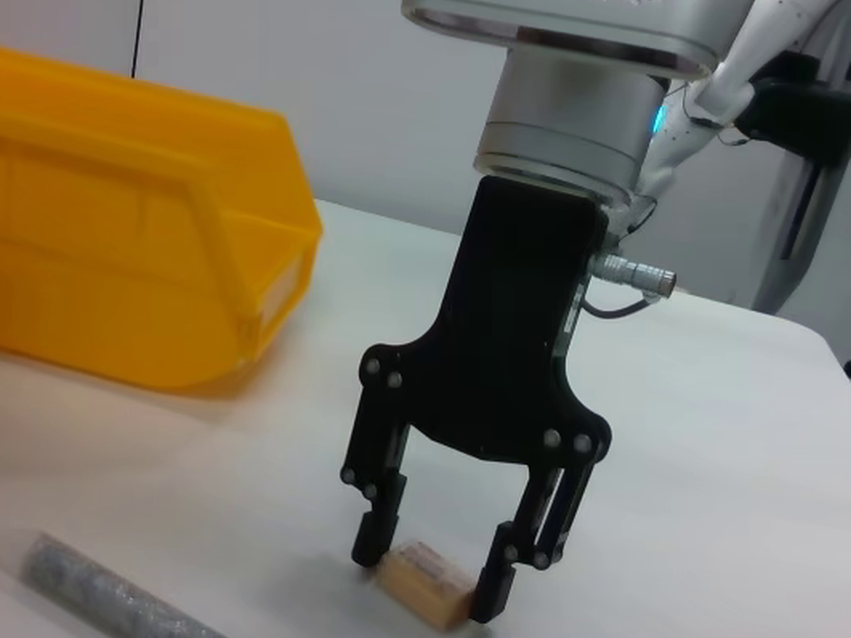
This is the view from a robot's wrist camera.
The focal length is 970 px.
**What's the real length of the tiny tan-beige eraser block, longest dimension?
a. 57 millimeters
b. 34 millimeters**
b.

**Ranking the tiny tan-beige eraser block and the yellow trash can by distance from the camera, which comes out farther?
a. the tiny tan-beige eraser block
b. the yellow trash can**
b.

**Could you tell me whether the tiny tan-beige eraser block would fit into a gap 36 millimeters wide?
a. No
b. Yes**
b.

